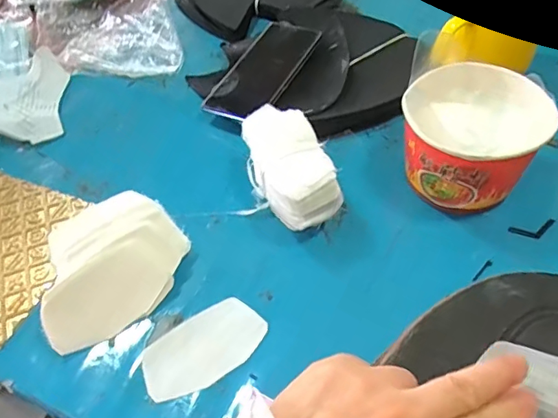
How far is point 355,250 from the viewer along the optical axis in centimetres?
43.4

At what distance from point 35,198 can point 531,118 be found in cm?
44.9

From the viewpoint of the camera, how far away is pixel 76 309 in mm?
383

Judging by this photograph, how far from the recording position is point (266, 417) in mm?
249

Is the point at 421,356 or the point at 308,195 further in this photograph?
the point at 308,195

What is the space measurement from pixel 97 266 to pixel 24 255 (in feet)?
0.334

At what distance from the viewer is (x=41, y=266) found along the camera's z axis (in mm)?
436

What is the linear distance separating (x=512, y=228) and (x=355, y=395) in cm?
26.3

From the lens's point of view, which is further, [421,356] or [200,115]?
[200,115]

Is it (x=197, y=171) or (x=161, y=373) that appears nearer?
(x=161, y=373)

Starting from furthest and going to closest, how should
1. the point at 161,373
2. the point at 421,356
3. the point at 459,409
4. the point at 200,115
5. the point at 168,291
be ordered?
the point at 200,115 > the point at 168,291 > the point at 161,373 > the point at 421,356 > the point at 459,409

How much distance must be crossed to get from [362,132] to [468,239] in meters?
0.154

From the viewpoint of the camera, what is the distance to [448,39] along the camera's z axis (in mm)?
510

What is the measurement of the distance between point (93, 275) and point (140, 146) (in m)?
0.175

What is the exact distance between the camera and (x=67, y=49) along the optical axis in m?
0.614

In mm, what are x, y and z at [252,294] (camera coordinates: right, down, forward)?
(-21, 69, 411)

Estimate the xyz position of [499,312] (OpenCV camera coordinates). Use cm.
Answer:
(14.0, 6.6, 31.9)

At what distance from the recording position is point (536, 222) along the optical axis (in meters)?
0.434

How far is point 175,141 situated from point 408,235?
0.837ft

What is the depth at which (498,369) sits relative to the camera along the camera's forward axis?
0.854 feet

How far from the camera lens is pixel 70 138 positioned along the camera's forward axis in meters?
0.533

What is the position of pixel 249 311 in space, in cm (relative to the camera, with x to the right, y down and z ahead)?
(-2.4, 8.2, 40.2)

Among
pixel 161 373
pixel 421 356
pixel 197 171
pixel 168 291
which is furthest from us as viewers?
pixel 197 171
